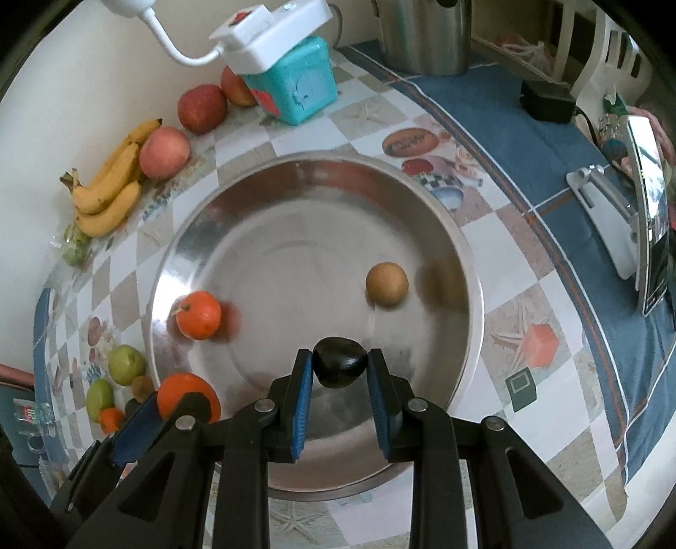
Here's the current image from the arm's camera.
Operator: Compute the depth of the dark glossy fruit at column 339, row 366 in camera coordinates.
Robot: Roughly 11.2 centimeters from the viewpoint.
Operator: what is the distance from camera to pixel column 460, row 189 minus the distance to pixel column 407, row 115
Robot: Estimated -3.2 centimeters.
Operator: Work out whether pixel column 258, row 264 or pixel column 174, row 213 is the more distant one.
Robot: I'd go with pixel column 174, row 213.
